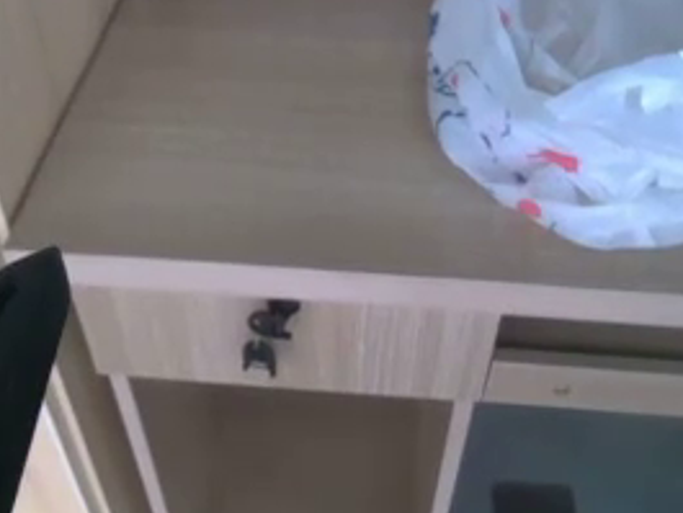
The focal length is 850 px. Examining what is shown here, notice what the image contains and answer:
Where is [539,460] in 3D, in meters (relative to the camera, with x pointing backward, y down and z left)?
(-1.192, 0.288, -0.276)

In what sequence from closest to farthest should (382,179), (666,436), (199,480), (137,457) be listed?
1. (382,179)
2. (137,457)
3. (199,480)
4. (666,436)

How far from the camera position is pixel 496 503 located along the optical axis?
1146 mm

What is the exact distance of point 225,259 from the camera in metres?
0.535

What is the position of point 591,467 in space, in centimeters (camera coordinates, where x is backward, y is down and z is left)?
(-118.7, 29.7, -34.7)

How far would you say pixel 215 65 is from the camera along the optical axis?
0.676m

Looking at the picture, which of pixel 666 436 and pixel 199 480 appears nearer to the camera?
pixel 199 480

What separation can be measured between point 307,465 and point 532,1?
634 millimetres

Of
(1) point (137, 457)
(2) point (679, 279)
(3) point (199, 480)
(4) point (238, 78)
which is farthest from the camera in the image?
(3) point (199, 480)

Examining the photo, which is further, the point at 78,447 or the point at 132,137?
the point at 78,447

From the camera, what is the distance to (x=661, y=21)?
692 millimetres

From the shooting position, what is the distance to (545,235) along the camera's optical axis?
0.559 meters

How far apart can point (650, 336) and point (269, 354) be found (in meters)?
0.267

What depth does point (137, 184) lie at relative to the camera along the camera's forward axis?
579 mm

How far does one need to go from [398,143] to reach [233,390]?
1.987 ft

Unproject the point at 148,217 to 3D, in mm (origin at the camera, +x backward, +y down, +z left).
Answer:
(-558, -24, 128)

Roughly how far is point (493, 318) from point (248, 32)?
0.317 meters

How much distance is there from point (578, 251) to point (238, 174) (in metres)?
0.232

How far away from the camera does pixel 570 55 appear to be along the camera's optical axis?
27.13 inches

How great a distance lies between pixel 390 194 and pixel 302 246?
0.250 ft

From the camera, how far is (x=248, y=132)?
2.035 ft

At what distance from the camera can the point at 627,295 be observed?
1.732 ft

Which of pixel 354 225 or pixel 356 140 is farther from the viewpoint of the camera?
pixel 356 140
